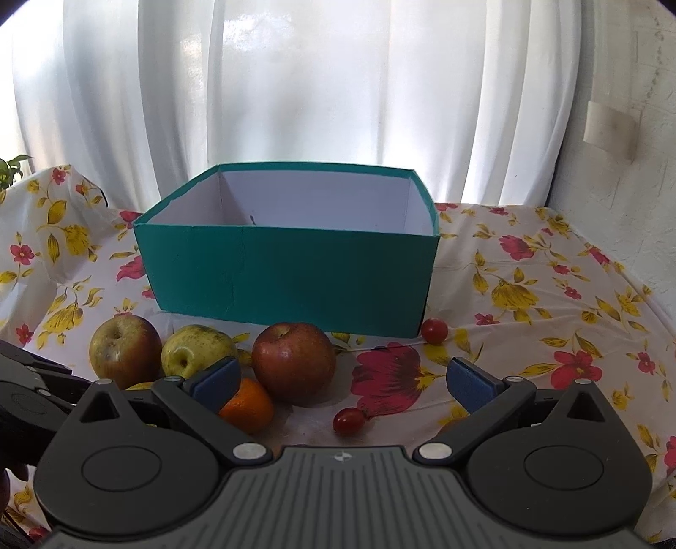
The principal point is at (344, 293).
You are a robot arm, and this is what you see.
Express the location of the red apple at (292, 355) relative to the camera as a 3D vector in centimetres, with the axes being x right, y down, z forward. -3.5, 4.9, 21.4
